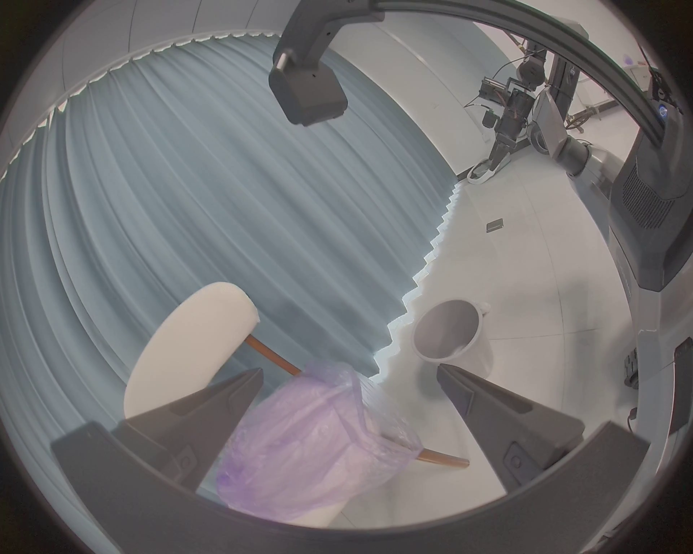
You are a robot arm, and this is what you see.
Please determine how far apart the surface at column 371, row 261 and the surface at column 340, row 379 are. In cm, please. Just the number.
77.7

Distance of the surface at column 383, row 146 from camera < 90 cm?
No.

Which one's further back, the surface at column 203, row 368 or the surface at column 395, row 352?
surface at column 395, row 352

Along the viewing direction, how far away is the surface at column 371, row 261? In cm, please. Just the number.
102.0

